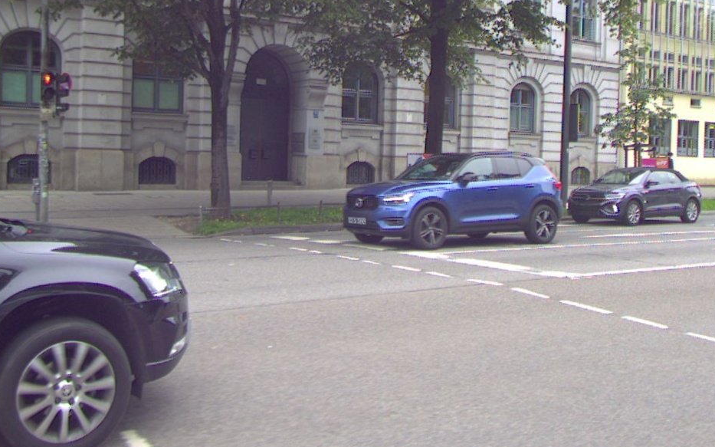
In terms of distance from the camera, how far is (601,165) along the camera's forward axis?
3921 centimetres

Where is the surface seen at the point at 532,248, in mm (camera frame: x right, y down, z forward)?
(2738, 354, 12231)

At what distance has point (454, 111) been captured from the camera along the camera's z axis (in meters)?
33.4

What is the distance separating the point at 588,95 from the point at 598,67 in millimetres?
1477

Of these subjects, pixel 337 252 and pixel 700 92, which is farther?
pixel 700 92

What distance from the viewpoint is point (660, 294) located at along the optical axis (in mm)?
8360

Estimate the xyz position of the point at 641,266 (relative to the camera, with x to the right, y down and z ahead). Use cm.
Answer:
(364, 51, 1014)

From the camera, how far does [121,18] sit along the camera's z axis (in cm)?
1966

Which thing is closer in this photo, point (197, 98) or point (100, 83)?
point (100, 83)

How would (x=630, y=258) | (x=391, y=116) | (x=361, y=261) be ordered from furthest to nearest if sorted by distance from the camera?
(x=391, y=116)
(x=630, y=258)
(x=361, y=261)

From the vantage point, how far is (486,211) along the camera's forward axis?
13436 mm

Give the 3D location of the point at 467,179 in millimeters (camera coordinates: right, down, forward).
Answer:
(1871, -734, 13194)

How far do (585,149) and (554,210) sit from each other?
25678 millimetres

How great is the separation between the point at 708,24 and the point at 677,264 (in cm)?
3851

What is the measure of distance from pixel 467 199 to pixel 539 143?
972 inches

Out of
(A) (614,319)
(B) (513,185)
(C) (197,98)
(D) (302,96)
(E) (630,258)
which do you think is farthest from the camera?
(D) (302,96)

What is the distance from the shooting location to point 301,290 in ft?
26.1

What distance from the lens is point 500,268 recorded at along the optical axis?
982 centimetres

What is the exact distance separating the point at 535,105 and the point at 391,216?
25399 millimetres

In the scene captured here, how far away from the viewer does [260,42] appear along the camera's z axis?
2738cm

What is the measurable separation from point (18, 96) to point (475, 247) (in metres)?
17.0

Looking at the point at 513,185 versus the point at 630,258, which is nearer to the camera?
the point at 630,258

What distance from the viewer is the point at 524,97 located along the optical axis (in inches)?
1440
